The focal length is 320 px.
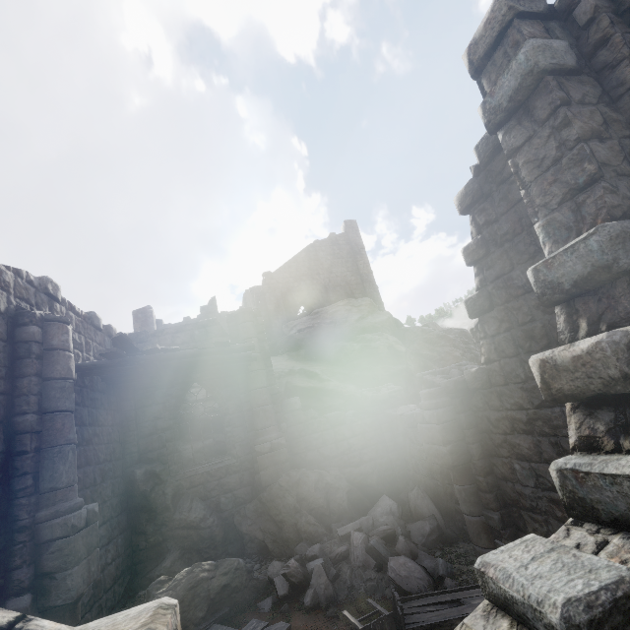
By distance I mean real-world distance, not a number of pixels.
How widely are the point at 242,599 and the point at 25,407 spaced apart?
598cm

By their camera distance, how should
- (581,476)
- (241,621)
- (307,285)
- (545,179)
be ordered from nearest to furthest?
(581,476) → (545,179) → (241,621) → (307,285)

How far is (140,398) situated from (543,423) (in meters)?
11.2

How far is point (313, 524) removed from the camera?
8836 millimetres

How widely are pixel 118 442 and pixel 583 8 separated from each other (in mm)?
13140

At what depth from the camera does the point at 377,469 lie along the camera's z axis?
11312 millimetres

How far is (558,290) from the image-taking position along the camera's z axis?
10.6 ft

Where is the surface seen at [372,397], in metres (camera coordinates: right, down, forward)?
(2.18, 3.11, 11.91)

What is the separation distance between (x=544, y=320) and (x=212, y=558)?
1097 cm

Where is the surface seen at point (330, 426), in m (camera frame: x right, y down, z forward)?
(0.56, 4.10, 11.56)

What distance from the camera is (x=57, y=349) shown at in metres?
6.32

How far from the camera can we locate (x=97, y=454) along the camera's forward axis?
821 cm

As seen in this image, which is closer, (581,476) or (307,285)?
(581,476)

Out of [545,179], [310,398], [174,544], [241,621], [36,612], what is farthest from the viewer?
[310,398]

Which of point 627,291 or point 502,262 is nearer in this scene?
point 627,291

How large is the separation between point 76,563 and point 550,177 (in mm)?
8830

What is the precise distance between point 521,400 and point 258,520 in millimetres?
8360

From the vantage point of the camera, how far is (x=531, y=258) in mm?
5184

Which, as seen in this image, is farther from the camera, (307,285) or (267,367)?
(307,285)

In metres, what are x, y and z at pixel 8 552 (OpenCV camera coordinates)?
(-4.74, 3.67, 4.87)

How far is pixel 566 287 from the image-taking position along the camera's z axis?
316 cm

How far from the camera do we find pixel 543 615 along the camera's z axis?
1.91 m

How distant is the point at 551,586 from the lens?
2016 millimetres
